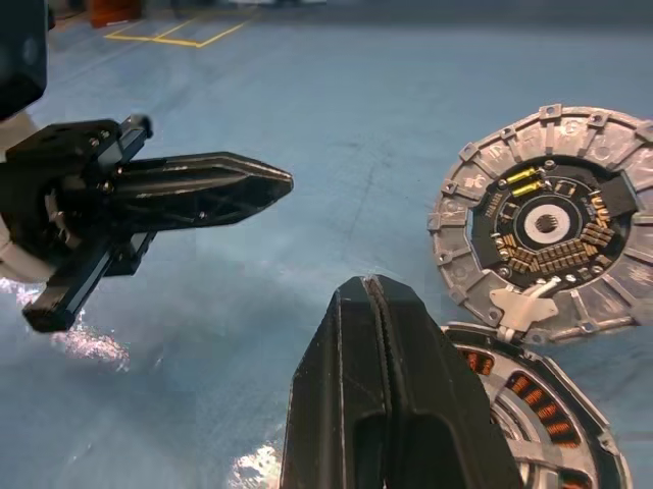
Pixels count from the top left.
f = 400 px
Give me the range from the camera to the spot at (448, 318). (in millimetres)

208 mm

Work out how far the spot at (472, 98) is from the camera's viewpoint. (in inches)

14.7 in

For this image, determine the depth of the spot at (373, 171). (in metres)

0.313 m

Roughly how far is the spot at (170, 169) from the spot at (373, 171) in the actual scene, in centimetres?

18.5 cm

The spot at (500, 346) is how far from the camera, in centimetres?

15.9 cm

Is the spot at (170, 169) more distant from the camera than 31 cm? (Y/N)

N

